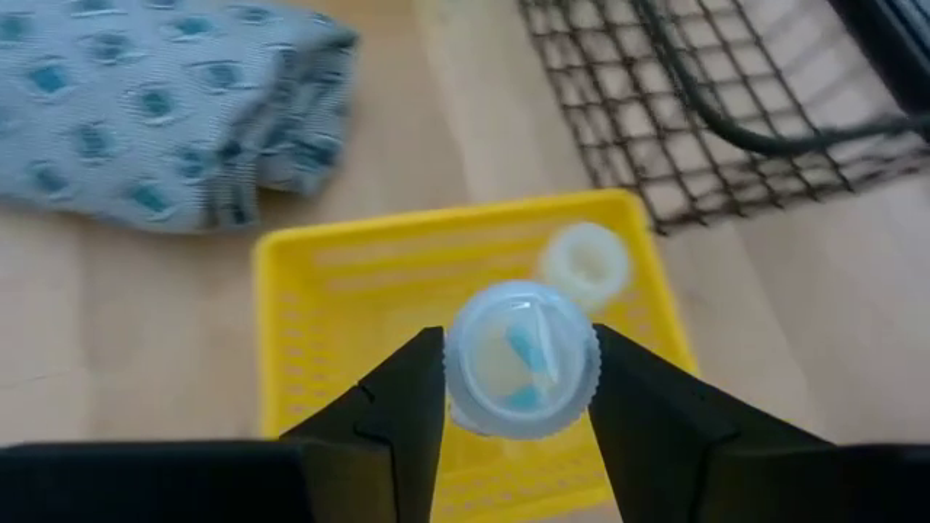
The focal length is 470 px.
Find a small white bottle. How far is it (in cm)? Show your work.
Location: (519, 361)
Edges: (522, 281), (522, 438)
Size in the image = 438 − 281 = 157 px
Physical size ≈ 2.9 cm
Depth = focal length × physical size ÷ size in the image = 470 × 2.9 ÷ 157 = 8.7 cm
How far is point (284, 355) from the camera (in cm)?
16.7
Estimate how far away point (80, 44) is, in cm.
18.9
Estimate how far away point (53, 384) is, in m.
0.201
